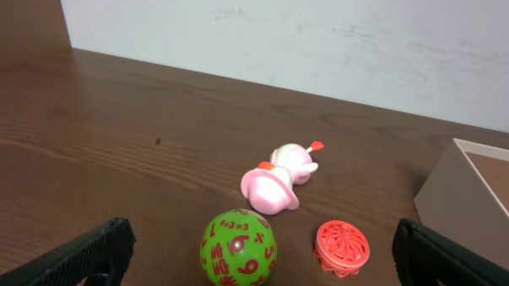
Question: Pulling the box at column 471, row 197 to centre it in the picture: is the leading edge its left or right side?
Answer: left

Question: In OpenGL-style texture coordinates with v = 0 at the bottom of the image, which has the greater v, the green numbered ball or the pink duck toy?
Answer: the pink duck toy

Question: Tearing strips off a print of this image starting at its top, which of the green numbered ball or the pink duck toy is torn away first?
Answer: the pink duck toy

